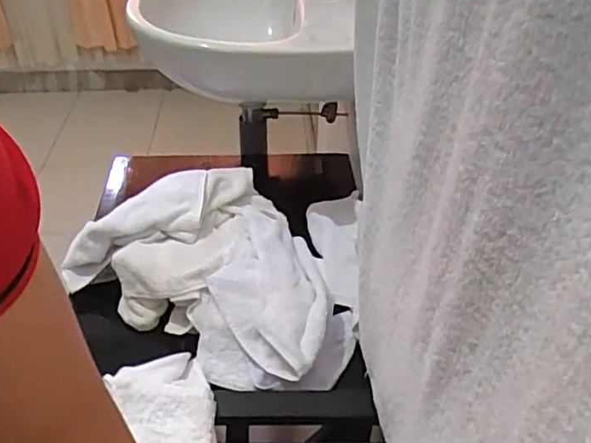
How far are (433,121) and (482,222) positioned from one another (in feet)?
0.400

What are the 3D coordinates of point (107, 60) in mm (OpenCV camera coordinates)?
(-803, -688, 2423)

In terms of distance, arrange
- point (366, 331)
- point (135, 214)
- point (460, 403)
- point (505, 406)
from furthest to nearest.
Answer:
point (135, 214), point (366, 331), point (460, 403), point (505, 406)

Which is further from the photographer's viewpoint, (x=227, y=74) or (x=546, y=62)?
(x=227, y=74)

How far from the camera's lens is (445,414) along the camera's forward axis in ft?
1.475

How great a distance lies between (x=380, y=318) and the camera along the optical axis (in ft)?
2.100

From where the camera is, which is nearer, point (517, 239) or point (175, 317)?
point (517, 239)

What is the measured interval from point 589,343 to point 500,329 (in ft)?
0.303

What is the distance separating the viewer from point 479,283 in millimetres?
366

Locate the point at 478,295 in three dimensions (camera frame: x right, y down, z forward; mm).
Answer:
(112, 46, 372)

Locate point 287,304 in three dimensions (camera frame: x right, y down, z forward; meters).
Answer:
(-0.012, 0.113, 0.788)

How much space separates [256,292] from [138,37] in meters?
0.481

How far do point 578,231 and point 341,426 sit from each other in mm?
476

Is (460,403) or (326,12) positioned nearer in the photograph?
(460,403)

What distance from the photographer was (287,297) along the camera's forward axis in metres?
0.796

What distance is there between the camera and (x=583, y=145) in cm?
26.8

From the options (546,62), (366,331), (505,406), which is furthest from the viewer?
(366,331)

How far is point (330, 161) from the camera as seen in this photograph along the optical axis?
1236 mm

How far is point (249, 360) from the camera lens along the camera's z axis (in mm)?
770

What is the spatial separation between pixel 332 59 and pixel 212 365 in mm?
472

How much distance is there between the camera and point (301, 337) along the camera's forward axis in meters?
0.765

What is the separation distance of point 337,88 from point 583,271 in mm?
663

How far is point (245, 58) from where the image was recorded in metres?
0.871
